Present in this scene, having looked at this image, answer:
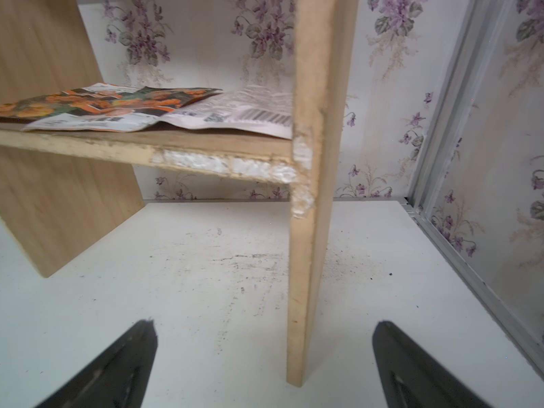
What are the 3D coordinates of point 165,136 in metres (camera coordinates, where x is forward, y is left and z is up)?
(0.147, 0.071, 0.041)

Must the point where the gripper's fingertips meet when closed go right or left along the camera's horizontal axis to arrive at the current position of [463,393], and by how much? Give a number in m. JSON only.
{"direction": "right", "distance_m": 0.055}

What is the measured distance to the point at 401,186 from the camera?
1.735 ft

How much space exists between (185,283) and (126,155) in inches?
8.78

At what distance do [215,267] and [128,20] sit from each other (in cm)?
42.9

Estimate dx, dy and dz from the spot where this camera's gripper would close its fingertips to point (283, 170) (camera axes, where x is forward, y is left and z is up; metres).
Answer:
(0.019, -0.010, 0.065)

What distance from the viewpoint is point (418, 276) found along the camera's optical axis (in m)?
0.329

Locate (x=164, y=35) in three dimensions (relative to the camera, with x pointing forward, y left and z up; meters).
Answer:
(0.403, 0.197, 0.286)

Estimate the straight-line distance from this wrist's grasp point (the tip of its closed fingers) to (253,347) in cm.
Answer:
18.3

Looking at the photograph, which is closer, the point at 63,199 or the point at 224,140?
the point at 224,140

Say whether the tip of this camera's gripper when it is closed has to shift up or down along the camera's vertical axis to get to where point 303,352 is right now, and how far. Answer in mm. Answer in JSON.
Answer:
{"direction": "down", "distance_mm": 64}

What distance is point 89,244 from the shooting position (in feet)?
1.219

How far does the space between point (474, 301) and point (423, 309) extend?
0.067m

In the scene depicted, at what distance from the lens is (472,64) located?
38.6 cm

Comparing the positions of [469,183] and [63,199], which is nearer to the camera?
[63,199]

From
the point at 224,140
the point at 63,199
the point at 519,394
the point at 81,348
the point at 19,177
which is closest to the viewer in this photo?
the point at 224,140

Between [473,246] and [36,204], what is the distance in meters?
0.675

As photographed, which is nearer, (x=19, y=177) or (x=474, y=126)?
(x=19, y=177)

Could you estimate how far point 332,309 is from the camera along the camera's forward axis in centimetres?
28.9

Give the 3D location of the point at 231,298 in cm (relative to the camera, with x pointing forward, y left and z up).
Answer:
(30.0, 5.5, -11.6)

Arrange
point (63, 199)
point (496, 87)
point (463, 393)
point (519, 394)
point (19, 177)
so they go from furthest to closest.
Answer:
1. point (496, 87)
2. point (63, 199)
3. point (19, 177)
4. point (519, 394)
5. point (463, 393)

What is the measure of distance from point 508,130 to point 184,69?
0.540 m

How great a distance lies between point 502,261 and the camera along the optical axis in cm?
36.1

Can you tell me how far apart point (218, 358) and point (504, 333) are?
0.315 m

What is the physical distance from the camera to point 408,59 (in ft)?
1.358

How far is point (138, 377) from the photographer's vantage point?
0.271 feet

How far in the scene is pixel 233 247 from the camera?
1.241 feet
